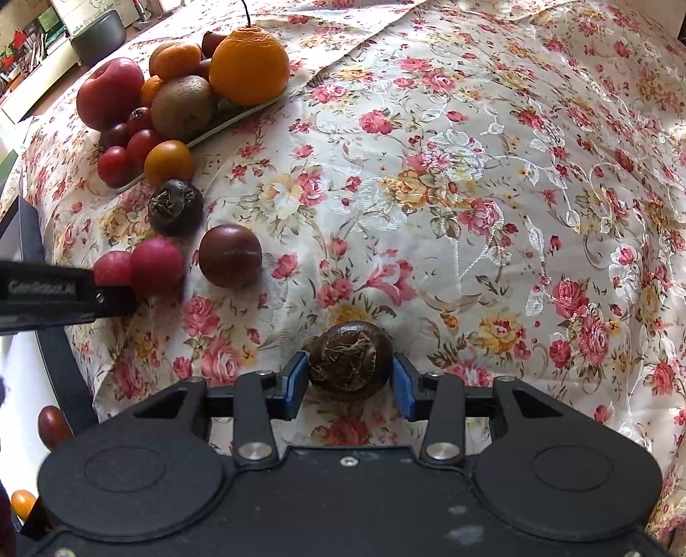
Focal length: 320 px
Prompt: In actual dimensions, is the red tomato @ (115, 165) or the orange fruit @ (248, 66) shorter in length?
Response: The red tomato

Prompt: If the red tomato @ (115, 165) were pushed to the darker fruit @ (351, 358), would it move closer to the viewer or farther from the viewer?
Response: Closer

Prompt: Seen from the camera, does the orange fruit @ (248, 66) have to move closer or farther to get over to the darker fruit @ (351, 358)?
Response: Closer

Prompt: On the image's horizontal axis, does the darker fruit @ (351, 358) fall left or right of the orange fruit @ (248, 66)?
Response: Right

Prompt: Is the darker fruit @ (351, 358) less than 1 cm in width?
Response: No

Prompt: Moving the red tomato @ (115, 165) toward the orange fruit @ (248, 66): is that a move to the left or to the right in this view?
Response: Right

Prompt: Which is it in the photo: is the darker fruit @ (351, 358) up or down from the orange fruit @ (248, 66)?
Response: Down

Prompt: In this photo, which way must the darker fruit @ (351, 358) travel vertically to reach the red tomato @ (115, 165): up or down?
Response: Up

